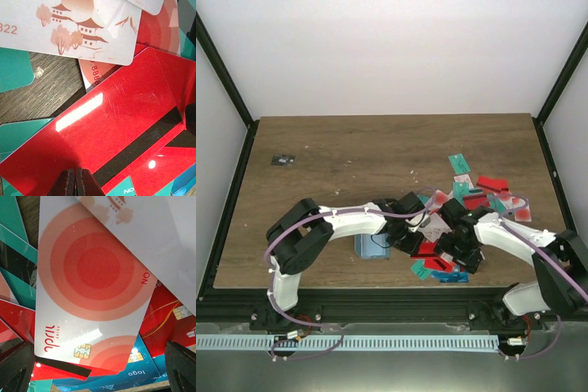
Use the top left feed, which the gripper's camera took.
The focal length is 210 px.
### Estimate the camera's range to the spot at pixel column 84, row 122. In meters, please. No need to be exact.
about 0.09 m

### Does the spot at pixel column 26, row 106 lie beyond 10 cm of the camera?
nope

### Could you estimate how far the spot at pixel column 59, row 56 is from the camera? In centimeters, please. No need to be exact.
about 8 cm

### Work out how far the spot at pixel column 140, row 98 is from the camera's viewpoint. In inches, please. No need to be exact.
about 4 in

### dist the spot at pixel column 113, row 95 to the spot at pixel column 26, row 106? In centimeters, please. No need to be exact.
about 4 cm

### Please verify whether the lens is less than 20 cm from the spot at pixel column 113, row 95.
yep

